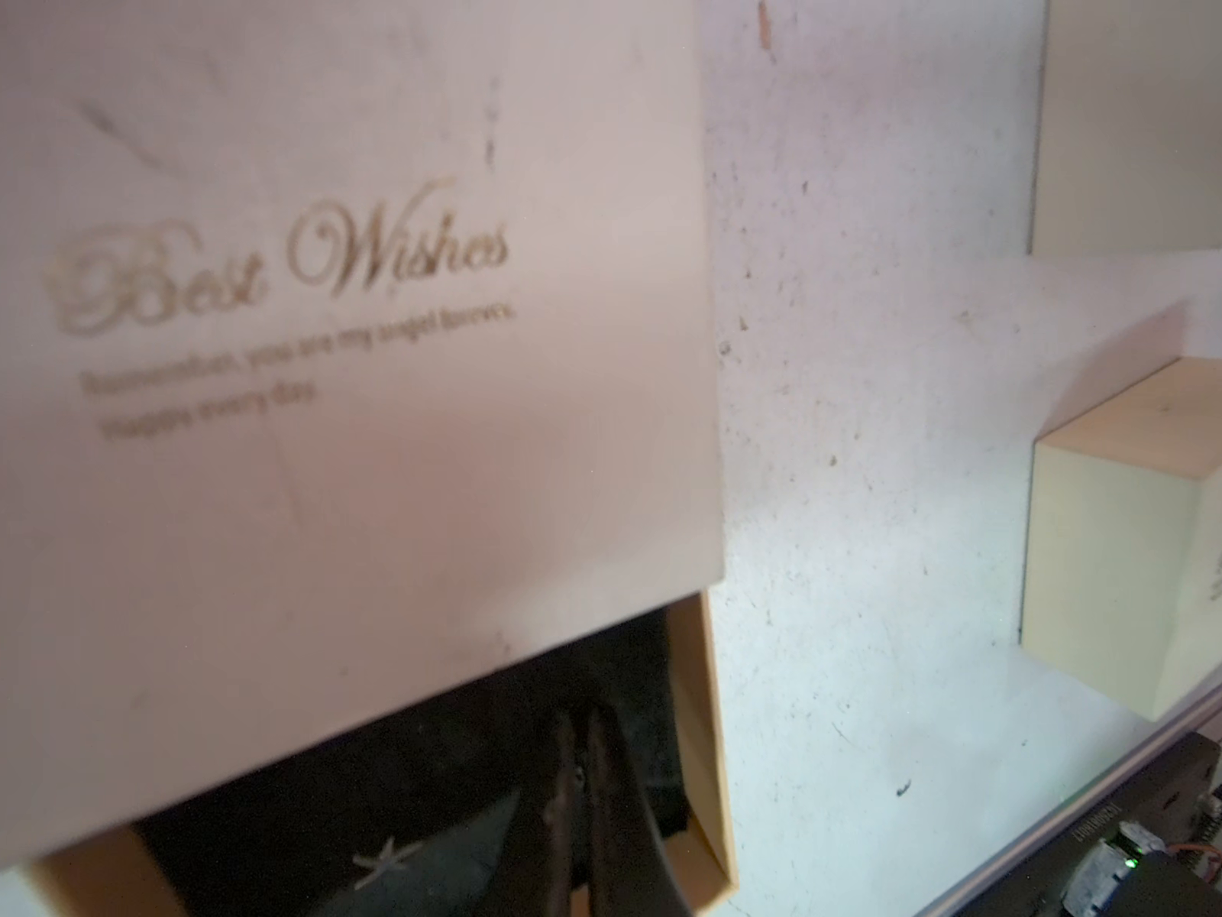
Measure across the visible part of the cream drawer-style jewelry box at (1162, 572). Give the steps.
Real size ≈ 10.8 cm
Edges: (1152, 718), (1178, 361)
Size in the image = √((1178 - 1152)² + (718 - 361)²) = 358 px
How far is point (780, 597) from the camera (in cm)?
13.4
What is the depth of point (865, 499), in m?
0.137
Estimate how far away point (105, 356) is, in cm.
4.6
